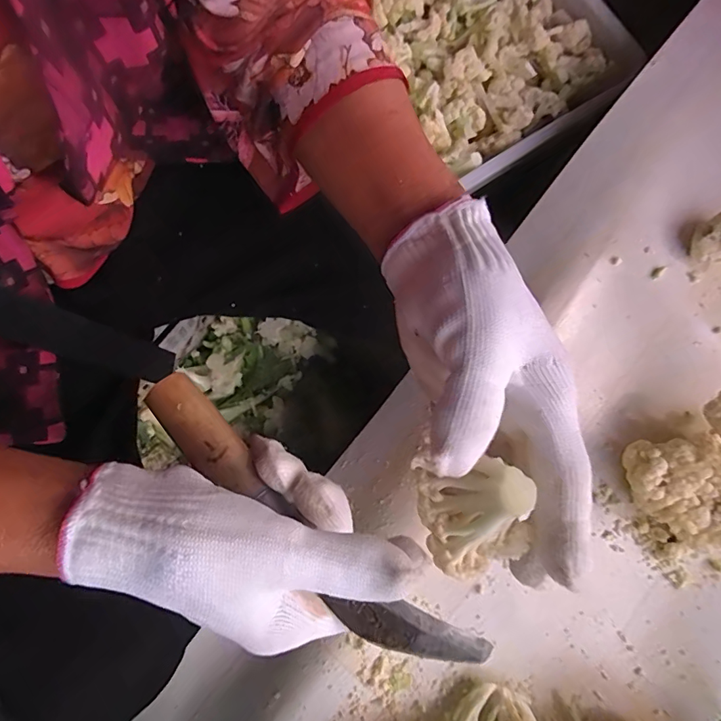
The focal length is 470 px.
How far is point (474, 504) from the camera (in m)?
0.198
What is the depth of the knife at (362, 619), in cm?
22.9
